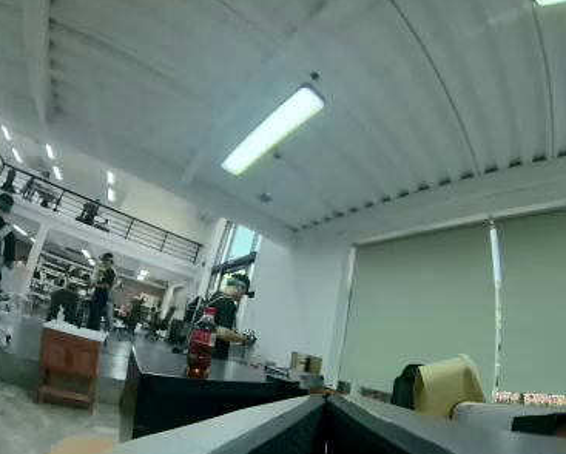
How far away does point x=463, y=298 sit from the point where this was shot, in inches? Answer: About 67.2 in.
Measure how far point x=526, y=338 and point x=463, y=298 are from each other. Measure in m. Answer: Somewhere around 0.676 m.
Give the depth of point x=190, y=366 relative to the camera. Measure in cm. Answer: Maybe 47.0 cm.
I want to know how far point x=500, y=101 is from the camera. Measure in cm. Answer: About 118.7 cm.
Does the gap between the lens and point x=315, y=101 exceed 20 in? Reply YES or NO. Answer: YES
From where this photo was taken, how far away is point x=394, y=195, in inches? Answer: It's about 98.3 in away.
